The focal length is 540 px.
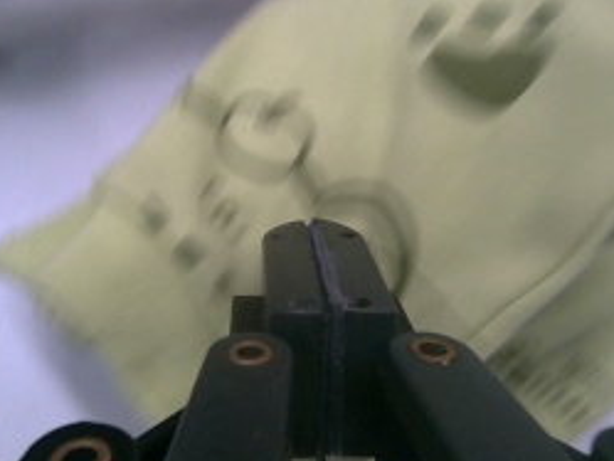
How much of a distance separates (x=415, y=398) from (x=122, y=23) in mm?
226

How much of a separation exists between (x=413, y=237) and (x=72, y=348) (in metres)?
0.109

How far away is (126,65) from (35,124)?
4.5cm

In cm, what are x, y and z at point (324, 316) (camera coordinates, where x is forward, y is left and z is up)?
(7.7, -0.2, -1.2)

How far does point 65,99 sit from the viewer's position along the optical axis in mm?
213

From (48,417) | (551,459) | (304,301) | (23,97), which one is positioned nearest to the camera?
(551,459)

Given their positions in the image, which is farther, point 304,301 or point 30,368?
point 30,368

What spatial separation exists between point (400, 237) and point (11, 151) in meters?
0.165

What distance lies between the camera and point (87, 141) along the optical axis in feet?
0.653

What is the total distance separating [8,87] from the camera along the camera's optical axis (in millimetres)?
221

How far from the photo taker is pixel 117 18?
0.236 metres

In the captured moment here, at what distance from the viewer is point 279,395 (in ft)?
0.203

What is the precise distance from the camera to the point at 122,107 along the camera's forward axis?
0.679 feet

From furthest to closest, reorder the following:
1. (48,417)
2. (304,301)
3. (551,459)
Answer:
(48,417), (304,301), (551,459)

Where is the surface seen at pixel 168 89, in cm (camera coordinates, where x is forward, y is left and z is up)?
(20.9, 5.5, 5.6)

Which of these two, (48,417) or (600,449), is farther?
(48,417)

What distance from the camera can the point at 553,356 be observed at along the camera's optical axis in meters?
0.117

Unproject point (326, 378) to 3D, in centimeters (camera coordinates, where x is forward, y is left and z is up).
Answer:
(7.7, -0.3, -2.1)

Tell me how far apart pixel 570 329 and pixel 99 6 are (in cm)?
23.4

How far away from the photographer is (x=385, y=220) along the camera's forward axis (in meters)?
0.114

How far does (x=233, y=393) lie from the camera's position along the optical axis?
62mm

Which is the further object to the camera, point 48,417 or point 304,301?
point 48,417
